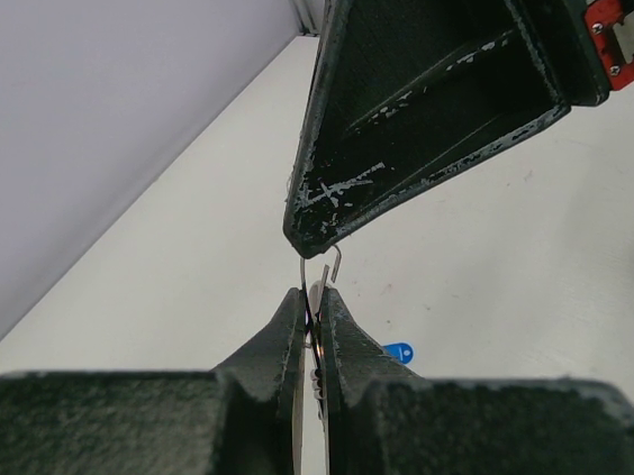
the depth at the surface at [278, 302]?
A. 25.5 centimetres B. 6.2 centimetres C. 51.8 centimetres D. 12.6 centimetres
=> C
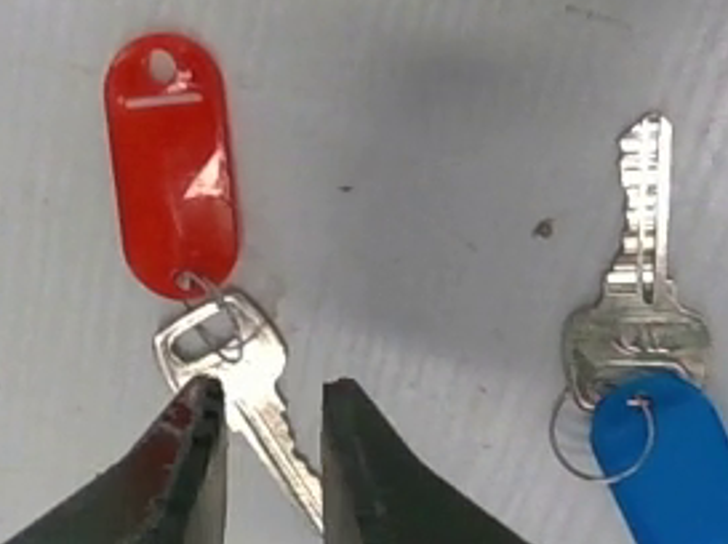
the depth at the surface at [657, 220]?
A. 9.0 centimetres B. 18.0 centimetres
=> B
